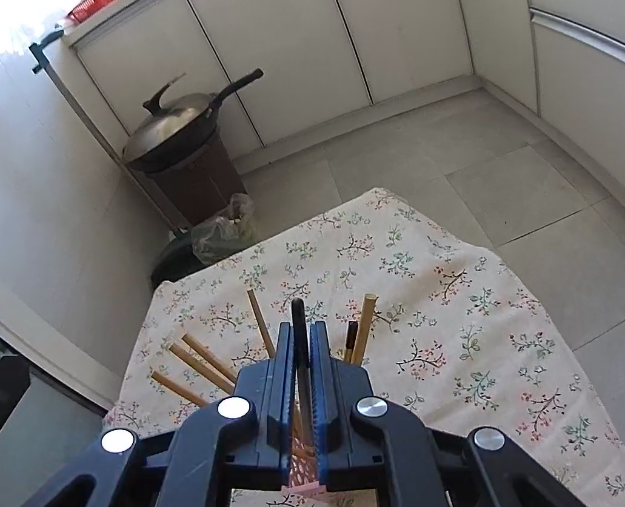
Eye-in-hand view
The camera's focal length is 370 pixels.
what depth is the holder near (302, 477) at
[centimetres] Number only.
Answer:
27.2
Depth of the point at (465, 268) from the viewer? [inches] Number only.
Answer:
17.8
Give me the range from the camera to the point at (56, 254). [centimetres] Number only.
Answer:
66.5
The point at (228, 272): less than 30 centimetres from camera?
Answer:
No
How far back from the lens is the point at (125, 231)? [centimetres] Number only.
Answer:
96.2
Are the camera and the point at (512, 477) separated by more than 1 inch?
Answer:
Yes
